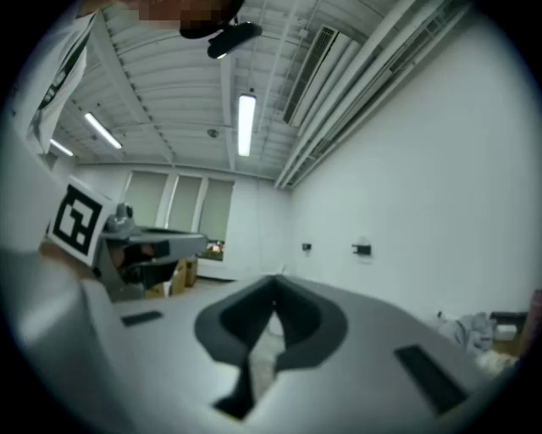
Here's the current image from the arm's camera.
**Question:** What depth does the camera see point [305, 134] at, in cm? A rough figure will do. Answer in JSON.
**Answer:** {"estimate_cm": 159}

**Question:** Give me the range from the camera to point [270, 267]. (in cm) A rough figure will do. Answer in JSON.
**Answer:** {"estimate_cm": 296}

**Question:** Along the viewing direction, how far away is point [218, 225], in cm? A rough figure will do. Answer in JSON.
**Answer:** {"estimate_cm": 304}

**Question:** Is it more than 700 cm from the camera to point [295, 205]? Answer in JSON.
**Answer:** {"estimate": false}

